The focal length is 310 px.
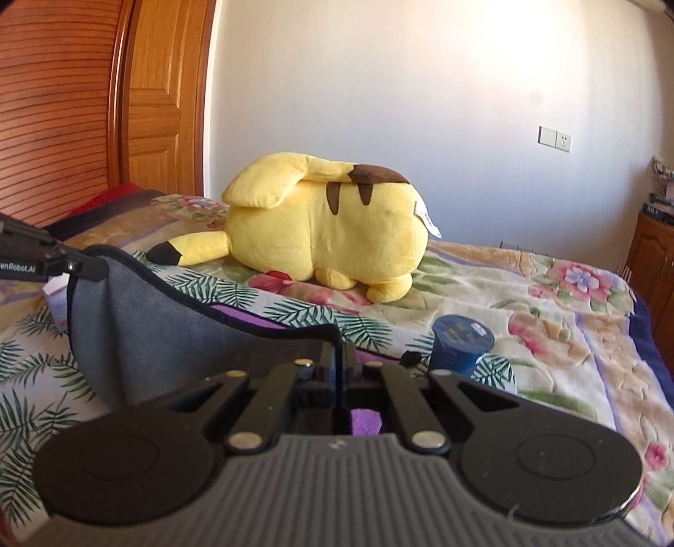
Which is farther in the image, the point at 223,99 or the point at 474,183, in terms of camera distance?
the point at 223,99

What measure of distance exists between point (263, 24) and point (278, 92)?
480 millimetres

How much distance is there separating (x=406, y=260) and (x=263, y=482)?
1.542 ft

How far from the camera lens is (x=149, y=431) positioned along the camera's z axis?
5.3cm

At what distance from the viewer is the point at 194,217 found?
0.789m

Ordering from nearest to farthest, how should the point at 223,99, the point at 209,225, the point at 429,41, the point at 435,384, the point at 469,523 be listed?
the point at 469,523, the point at 435,384, the point at 209,225, the point at 429,41, the point at 223,99

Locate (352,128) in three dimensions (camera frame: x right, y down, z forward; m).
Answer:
(0.065, -0.731, 1.412)

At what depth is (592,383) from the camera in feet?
1.075

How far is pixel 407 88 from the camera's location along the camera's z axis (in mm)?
1242

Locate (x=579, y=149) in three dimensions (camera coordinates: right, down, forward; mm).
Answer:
(1117, -593, 1035)

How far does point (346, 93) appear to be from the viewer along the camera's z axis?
1.347m

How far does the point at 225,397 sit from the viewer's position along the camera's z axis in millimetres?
72

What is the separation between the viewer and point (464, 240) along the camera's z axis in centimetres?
142.3

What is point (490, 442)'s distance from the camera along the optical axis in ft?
0.170

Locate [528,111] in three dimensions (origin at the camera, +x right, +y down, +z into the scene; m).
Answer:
(0.861, -0.752, 1.076)

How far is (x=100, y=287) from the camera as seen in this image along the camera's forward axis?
18.3cm

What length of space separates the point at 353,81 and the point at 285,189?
3.762 ft

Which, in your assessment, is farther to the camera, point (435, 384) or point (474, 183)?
point (474, 183)

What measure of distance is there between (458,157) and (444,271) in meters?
0.911

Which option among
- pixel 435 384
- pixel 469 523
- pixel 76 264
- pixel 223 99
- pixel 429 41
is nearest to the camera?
pixel 469 523

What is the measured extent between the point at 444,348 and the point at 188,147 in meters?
1.836

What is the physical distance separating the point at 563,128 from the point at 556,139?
7.5 cm

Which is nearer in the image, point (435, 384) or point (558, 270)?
point (435, 384)
